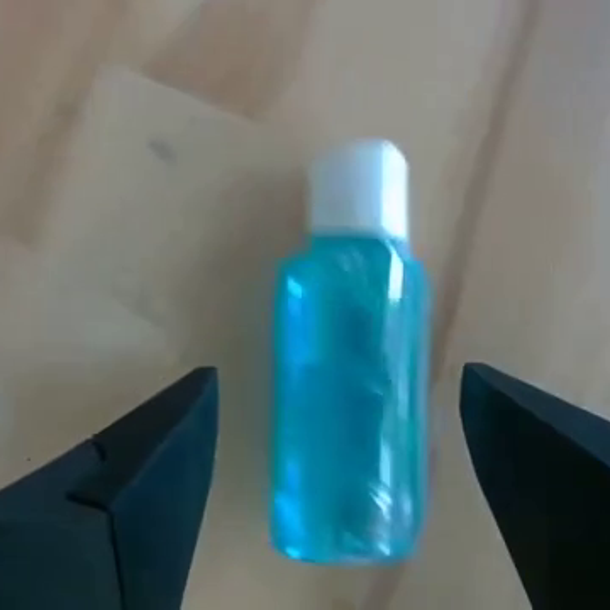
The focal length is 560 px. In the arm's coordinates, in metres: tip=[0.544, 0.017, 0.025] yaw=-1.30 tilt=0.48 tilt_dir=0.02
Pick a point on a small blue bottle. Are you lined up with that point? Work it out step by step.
Small blue bottle: at (348, 399)
Spot straight below the gripper: (352, 395)
Gap right in the image ≈ -0.001 m
Gap up in the image ≈ -0.001 m
Image right, in the arm's axes = (cos(yaw), sin(yaw)) = (cos(-1.30), sin(-1.30)) = (0.267, -0.964)
Image up, in the arm's axes = (-sin(yaw), cos(yaw)) = (0.964, 0.267)
Move = gap right · image right + gap up · image up = -0.001 · (0.267, -0.964) + (-0.001) · (0.964, 0.267) = (-0.001, 0.001) m
Goal = tip + move = (0.544, 0.017) + (-0.001, 0.001) = (0.543, 0.018) m
Distance to move = √((-0.001)² + 0.001²) = 0.001 m
Lined up (within 0.02 m)? 0.001 < 0.02, so yes
